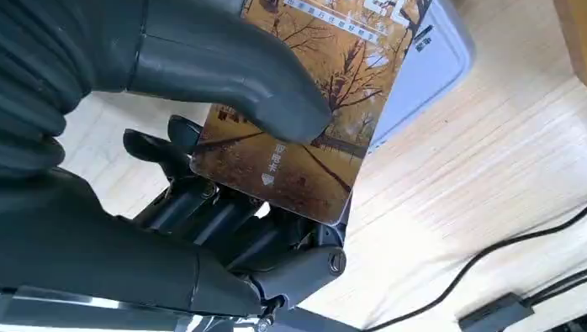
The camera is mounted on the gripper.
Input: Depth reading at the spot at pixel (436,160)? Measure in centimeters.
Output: 21.0
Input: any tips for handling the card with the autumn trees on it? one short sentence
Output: Keep it flat and use light pressure so it doesn't bend or get scratched.
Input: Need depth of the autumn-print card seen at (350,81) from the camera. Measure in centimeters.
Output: 11.9
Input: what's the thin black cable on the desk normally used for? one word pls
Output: Connecting
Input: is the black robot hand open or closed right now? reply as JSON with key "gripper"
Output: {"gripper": "closed"}
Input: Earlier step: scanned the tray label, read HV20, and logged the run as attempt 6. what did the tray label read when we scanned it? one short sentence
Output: The tray label read HV20.
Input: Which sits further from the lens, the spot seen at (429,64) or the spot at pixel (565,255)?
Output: spot at pixel (565,255)
